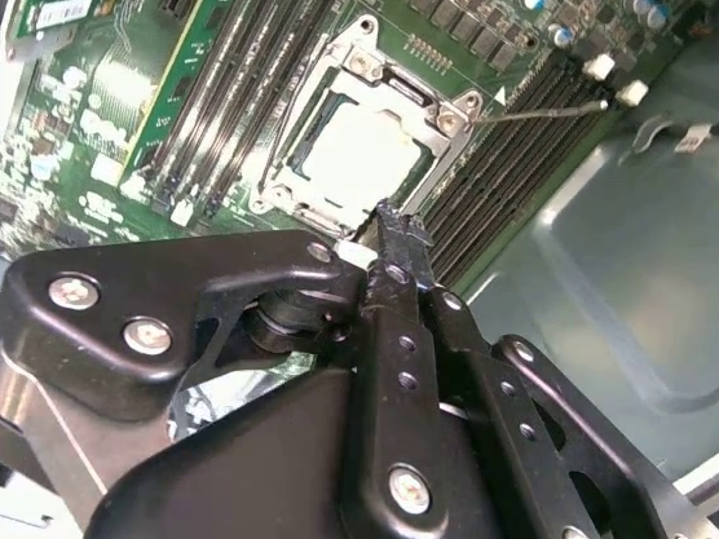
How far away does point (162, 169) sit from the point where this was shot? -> 9.0 in
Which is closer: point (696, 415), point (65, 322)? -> point (65, 322)
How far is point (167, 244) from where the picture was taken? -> 3.5 in
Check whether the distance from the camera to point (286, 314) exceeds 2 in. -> yes
